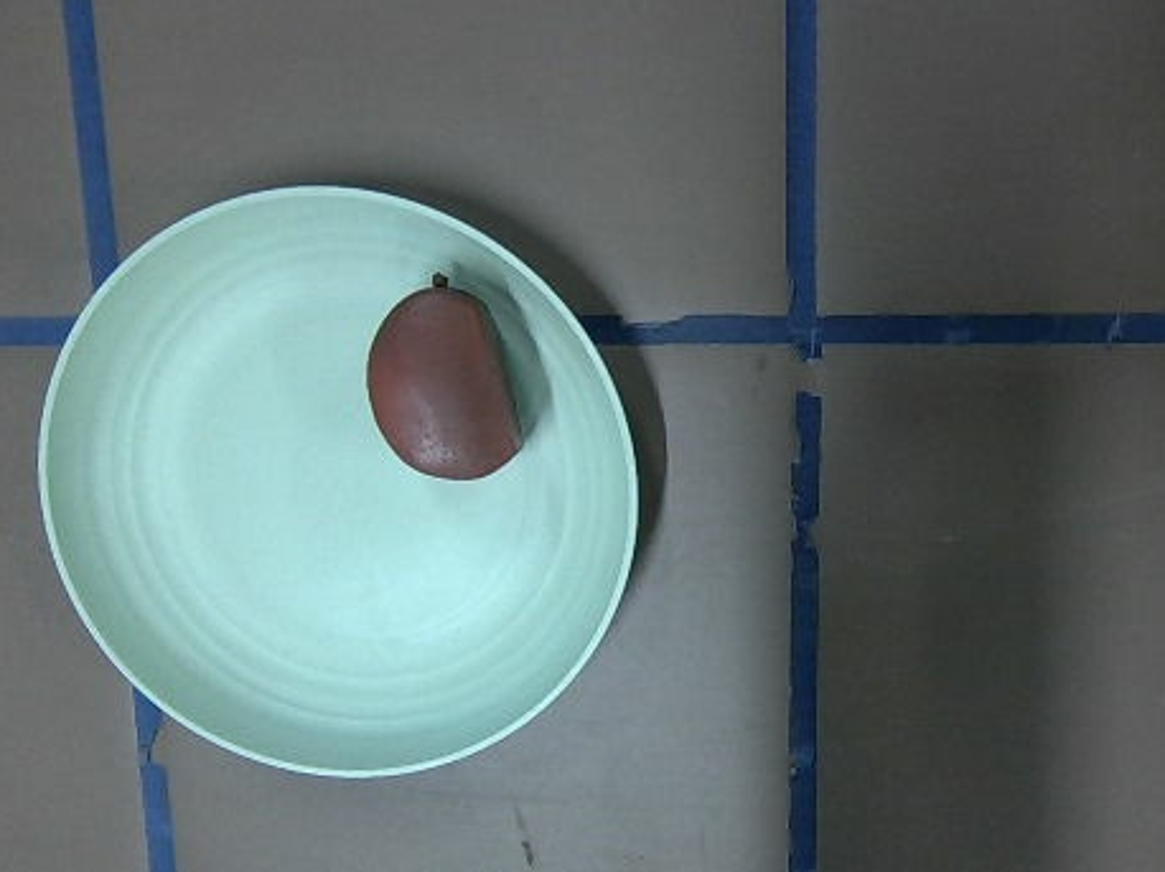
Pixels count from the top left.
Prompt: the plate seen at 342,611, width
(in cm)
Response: Maybe 19.7 cm.

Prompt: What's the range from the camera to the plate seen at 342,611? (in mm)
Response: Its depth is about 424 mm.

